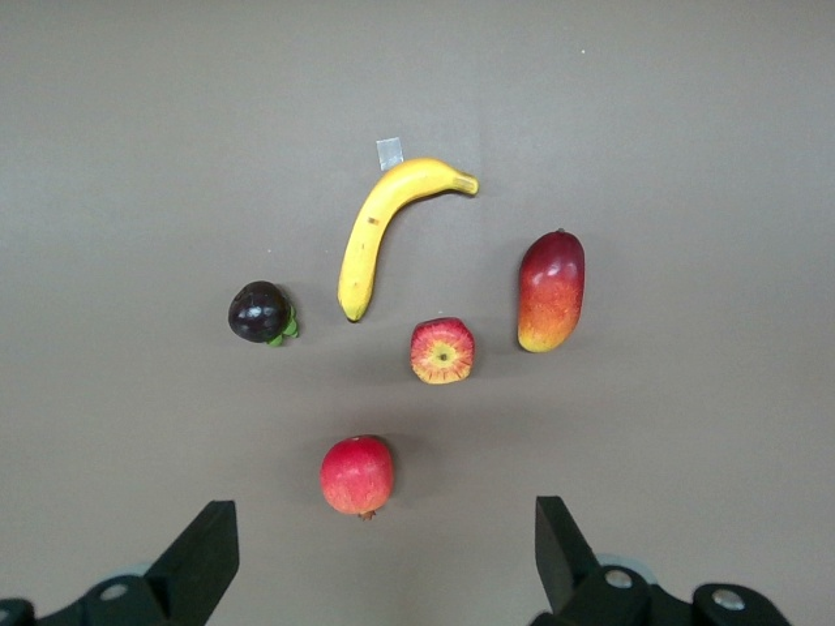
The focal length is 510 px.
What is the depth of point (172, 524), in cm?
59.3
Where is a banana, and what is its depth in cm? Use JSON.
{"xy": [415, 179], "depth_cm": 48.7}
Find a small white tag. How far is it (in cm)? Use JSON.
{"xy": [389, 150], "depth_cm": 51.7}
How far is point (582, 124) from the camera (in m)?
0.505
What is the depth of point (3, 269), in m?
0.550
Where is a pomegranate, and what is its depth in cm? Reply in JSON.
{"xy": [358, 468], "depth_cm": 50.9}
